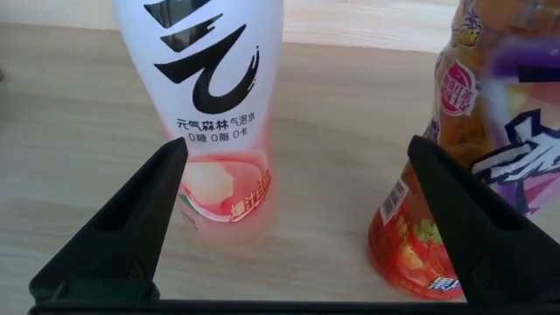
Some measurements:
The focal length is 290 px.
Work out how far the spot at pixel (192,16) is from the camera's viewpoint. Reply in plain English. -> The camera sees the spot at pixel (192,16) at a depth of 3.6in.
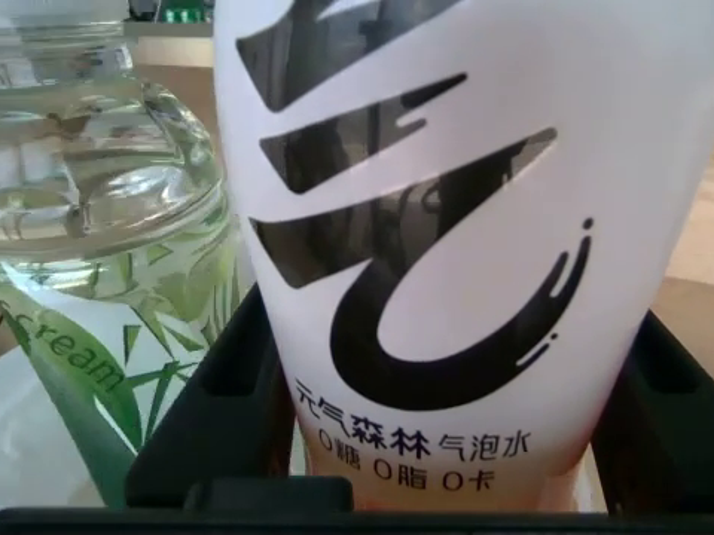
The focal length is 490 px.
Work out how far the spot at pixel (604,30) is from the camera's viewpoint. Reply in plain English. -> The camera sees the spot at pixel (604,30) at a depth of 1.8in.
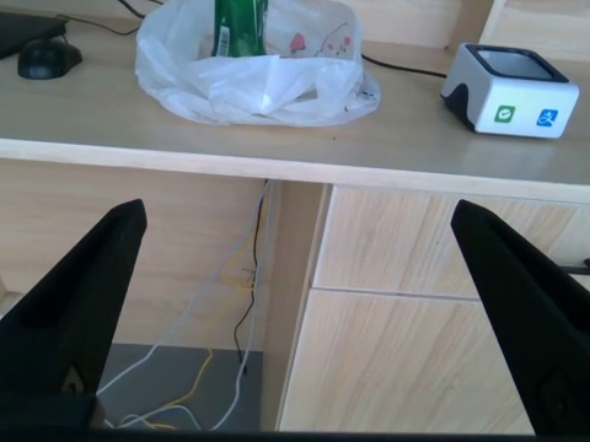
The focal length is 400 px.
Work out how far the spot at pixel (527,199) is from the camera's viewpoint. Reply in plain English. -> The camera sees the spot at pixel (527,199) at a depth of 13.9in.
